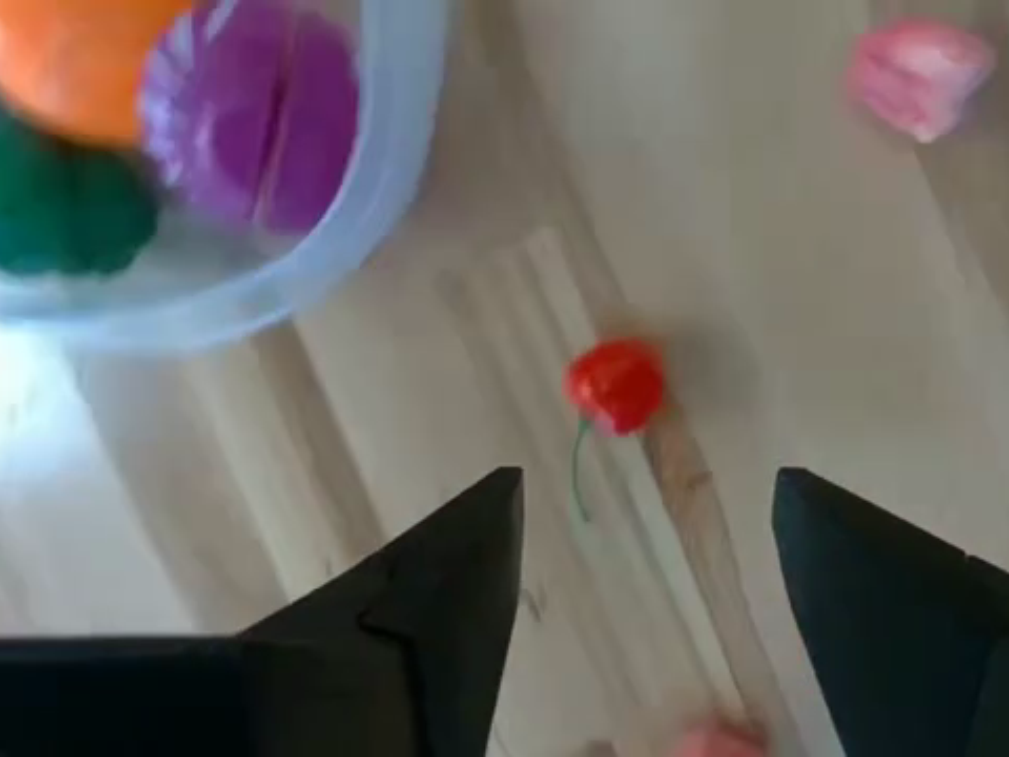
**To keep a tool well away from the small red cherry tomato seen at [616, 375], on which side of the orange ball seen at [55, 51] should it wait, right or left in the image?**
Left

**An instruction says 'move ___ from the small red cherry tomato seen at [616, 375] to reach the orange ball' in the camera's view. Which word would make it wrong, right or left?**
Right

**After applying np.flipud to the image, which would appear lower, the small red cherry tomato seen at [616, 375] or the orange ball?**
The orange ball

